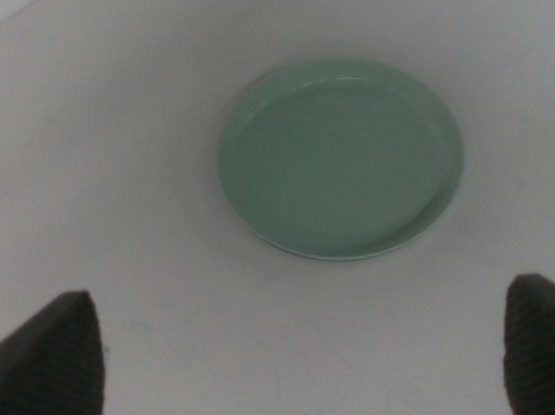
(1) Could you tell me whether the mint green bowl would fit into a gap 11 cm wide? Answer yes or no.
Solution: No
